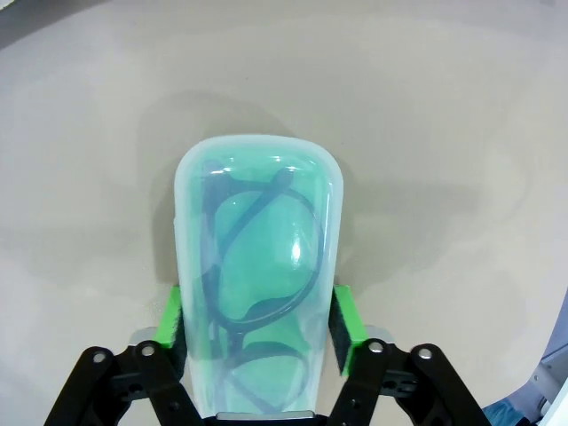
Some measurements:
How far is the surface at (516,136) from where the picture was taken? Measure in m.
Roughly 0.143 m from the viewpoint.
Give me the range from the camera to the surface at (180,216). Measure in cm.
Around 11.6 cm.
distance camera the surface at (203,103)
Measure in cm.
The depth is 12.6 cm.
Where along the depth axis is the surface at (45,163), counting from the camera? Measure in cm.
That's 12.5 cm.
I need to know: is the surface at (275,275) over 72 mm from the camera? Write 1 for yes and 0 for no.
1
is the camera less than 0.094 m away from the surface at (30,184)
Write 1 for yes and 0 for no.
0
